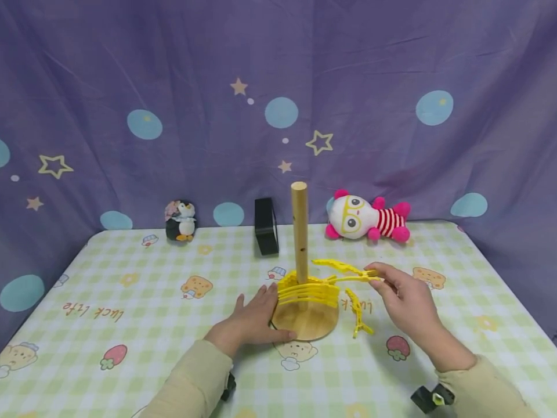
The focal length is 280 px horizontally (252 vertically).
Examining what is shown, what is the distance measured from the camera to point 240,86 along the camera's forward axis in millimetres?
564

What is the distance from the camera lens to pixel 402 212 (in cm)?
67.8

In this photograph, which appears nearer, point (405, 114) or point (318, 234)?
point (405, 114)

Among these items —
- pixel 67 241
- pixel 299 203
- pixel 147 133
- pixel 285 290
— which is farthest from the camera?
pixel 67 241

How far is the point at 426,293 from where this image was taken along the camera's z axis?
0.39 meters

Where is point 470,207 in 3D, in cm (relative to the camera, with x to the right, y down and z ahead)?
(47.1, -0.5, 68.3)

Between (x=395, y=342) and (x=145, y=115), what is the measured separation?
27.83 inches

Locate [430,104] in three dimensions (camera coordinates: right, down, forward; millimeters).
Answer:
(309, -237, 566)

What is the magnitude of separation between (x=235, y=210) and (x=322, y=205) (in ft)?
0.79

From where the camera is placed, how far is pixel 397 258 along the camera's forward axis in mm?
661

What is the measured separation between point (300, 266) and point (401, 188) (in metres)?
0.42

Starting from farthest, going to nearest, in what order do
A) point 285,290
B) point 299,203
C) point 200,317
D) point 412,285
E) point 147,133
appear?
1. point 147,133
2. point 200,317
3. point 285,290
4. point 412,285
5. point 299,203

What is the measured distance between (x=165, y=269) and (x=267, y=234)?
0.866 feet

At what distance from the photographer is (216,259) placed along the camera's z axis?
67.5 cm

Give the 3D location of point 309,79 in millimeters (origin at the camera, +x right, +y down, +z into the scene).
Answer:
(61, -286, 552)

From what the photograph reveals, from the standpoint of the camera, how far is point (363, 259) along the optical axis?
2.158 feet

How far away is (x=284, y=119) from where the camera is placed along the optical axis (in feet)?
2.00

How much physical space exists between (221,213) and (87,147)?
357mm

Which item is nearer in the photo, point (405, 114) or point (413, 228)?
point (405, 114)

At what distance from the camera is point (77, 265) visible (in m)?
0.67

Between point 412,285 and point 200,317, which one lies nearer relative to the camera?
point 412,285

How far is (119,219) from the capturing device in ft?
2.50

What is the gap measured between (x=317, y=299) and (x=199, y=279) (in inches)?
10.95
